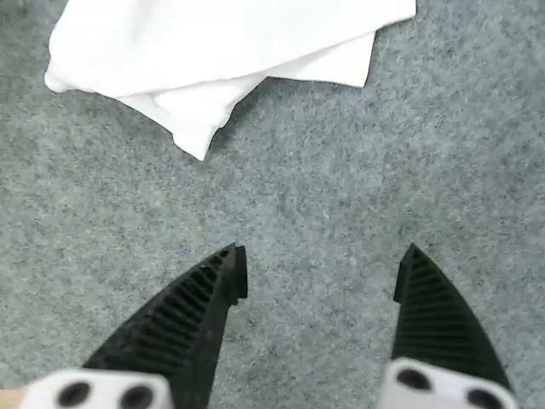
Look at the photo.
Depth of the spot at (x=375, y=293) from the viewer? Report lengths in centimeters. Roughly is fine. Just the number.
23
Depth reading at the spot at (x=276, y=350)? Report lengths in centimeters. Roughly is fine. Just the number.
24
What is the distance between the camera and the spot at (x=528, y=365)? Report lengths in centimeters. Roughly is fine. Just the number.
25
